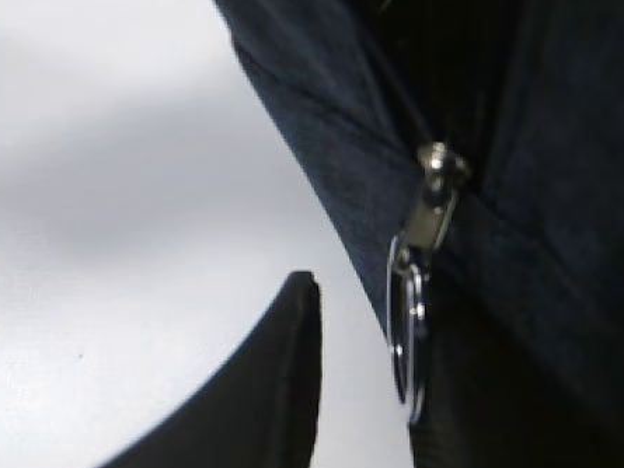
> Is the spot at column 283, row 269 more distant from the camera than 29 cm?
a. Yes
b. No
b.
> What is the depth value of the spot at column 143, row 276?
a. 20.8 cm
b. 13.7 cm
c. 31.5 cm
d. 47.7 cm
a.
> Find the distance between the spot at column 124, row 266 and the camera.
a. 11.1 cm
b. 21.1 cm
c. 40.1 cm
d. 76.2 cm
b.
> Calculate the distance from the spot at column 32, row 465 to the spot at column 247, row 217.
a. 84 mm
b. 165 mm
a.
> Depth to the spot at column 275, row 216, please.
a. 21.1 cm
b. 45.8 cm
a.
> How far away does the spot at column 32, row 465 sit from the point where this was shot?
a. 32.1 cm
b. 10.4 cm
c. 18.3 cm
c.
